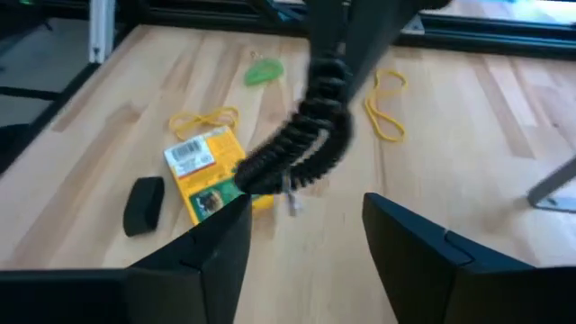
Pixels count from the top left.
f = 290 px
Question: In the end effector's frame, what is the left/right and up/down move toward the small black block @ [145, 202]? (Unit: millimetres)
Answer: Go 128 millimetres to the left and 64 millimetres down.

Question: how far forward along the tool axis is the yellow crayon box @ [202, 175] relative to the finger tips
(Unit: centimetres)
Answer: Still 15.8 centimetres.

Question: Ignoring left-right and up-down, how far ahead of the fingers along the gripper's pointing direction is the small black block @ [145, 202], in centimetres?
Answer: 12.0 centimetres from the fingertips.

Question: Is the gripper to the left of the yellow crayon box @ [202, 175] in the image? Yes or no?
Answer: No

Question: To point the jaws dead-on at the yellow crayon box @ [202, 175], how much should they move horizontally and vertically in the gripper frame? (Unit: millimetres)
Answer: To line the gripper up with the yellow crayon box @ [202, 175] in its own frame, it should move 89 millimetres to the left and 55 millimetres down.

